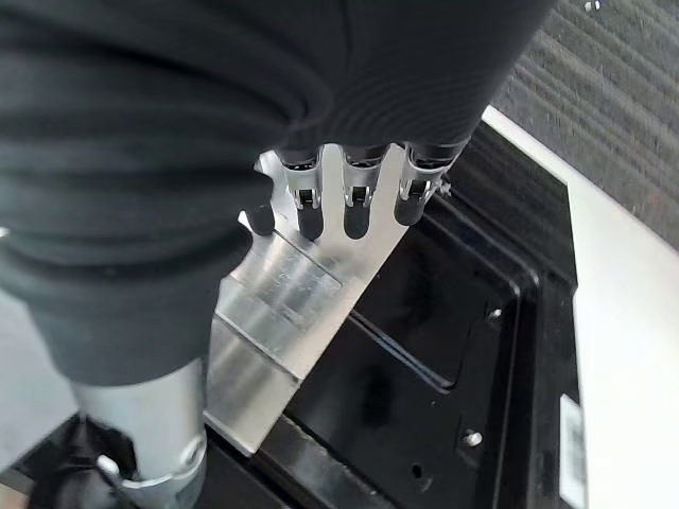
> From the camera, how far is point column 199, row 358 (inches)?
~3.2 in
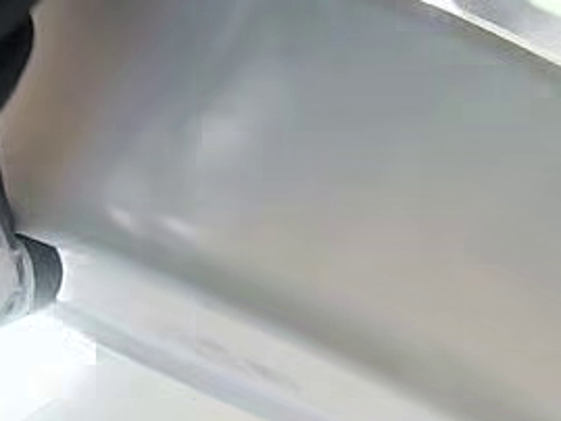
> From the camera, how far is point column 539, row 380 (inches)?
~4.6 in
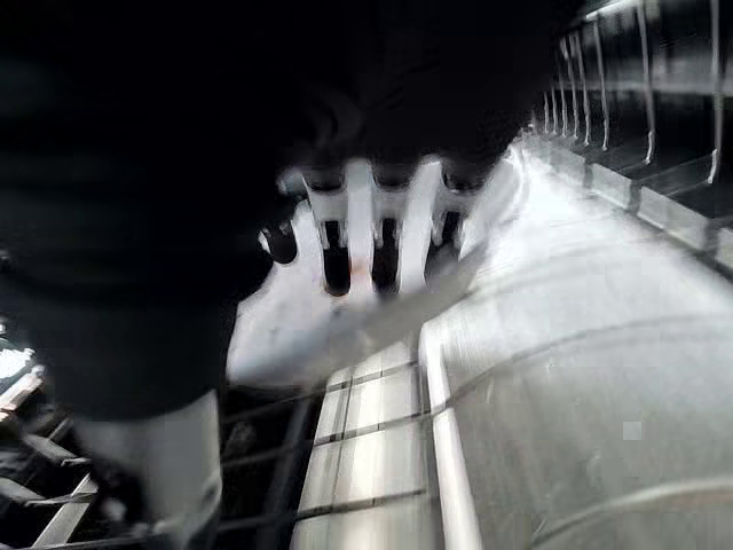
> From the camera, how far is point column 450, row 289 (inches)?
~4.9 in
